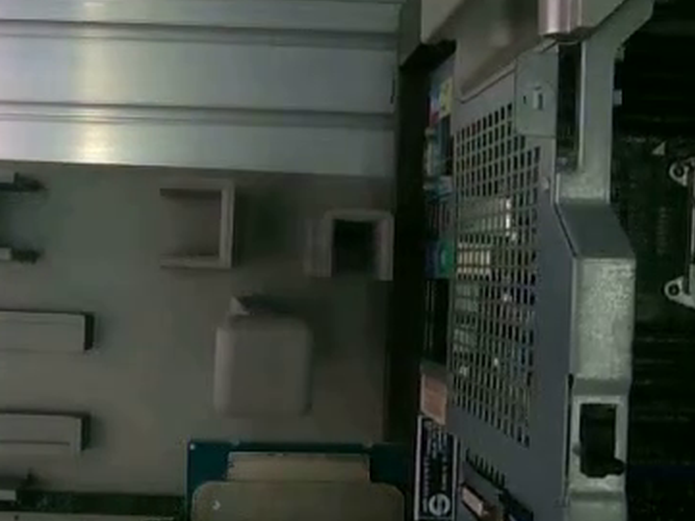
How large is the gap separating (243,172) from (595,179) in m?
0.179

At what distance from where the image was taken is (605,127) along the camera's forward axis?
0.229m

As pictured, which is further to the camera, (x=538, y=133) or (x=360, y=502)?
(x=538, y=133)

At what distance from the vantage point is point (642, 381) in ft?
1.230

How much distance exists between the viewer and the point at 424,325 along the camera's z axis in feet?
1.172

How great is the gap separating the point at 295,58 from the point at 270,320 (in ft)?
0.595

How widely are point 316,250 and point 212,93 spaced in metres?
0.093

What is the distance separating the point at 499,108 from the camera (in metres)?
0.272

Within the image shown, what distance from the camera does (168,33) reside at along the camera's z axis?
0.357 metres

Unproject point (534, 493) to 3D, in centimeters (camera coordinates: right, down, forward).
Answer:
(5.4, 6.8, 23.1)

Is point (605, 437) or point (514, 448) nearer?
point (605, 437)

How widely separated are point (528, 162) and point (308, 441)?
18.1 cm

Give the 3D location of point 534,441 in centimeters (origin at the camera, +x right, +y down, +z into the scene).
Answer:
(5.4, 5.3, 23.3)

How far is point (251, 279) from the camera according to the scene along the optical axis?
14.07 inches

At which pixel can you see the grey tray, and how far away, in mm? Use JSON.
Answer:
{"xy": [118, 366], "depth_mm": 347}

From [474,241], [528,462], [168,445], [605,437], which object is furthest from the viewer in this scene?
[168,445]

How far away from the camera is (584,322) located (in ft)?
0.693

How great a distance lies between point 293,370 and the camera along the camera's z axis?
8.76 inches
